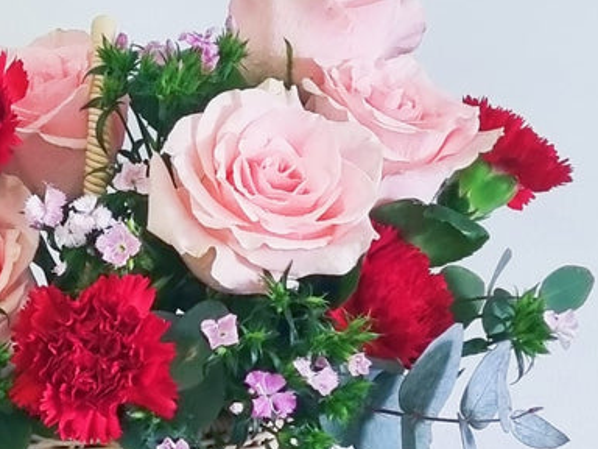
Operator: How wide does the hand have to open to take the pink rose at (265, 189)?
Robot: approximately 8.5 cm
Operator: I'd like to know the width of the red carnation at (92, 357).
Robot: approximately 6.2 cm
